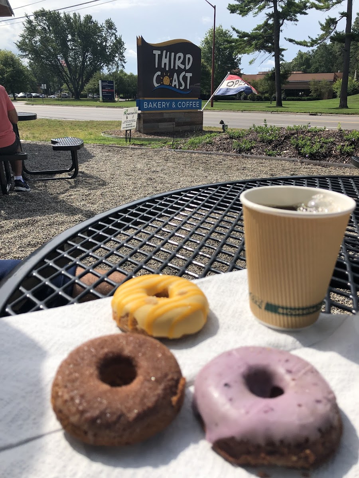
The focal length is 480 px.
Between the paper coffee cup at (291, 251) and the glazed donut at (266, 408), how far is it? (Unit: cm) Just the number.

10.6

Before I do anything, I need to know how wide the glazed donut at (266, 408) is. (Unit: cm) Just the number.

8.6

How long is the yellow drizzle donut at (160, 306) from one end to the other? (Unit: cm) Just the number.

7.0

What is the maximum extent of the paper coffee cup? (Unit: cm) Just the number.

9.8

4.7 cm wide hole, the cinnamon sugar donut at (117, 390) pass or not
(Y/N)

N.

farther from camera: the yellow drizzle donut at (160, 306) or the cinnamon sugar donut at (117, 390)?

yellow drizzle donut

